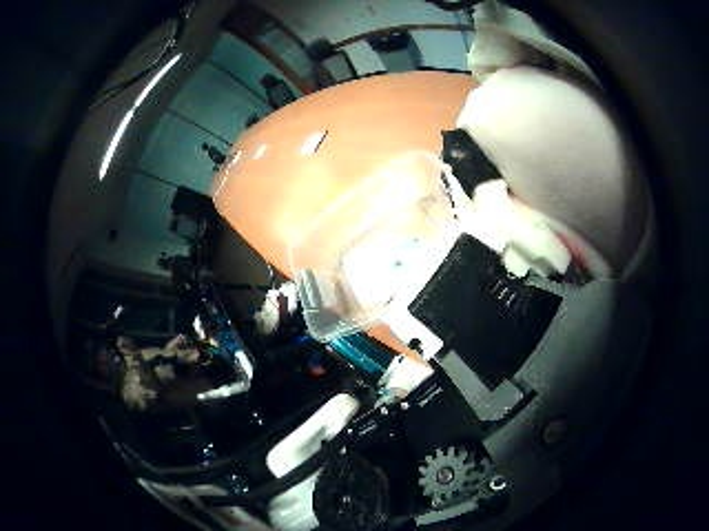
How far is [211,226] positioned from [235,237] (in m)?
1.571

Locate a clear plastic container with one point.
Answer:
[382, 259]

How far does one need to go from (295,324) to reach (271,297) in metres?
0.319

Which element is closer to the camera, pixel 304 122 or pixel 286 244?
pixel 286 244

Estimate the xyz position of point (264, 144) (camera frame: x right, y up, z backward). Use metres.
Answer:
(-0.842, 1.116, -1.290)

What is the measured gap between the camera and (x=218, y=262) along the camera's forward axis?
10.721ft

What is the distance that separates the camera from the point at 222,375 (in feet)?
2.254

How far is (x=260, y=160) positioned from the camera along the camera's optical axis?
3.981 feet

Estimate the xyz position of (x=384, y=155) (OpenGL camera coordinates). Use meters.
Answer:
(0.127, 0.412, -0.587)

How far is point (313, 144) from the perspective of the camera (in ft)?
2.725

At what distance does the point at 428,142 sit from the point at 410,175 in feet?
0.898

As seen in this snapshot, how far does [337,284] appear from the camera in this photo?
0.548 meters

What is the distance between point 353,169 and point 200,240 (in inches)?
186.92

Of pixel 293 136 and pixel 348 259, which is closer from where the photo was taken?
pixel 348 259

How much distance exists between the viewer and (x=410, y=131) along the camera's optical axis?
0.547m

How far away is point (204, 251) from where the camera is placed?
3.484 m

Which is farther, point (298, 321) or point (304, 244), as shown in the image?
point (298, 321)

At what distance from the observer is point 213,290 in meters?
0.906
